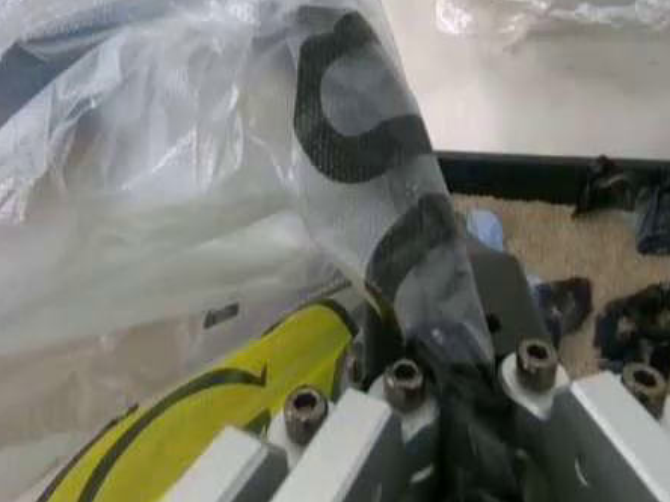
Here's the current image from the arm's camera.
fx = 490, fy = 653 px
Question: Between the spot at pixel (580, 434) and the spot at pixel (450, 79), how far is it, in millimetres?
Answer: 530 mm

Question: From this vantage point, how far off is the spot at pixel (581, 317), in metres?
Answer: 0.467 m

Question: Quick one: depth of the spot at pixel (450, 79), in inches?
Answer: 22.4 in

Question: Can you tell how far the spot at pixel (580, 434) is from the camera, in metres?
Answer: 0.079 m

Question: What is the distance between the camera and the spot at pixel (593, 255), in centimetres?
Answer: 50.3 cm

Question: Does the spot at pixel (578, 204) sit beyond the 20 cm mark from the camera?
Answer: yes

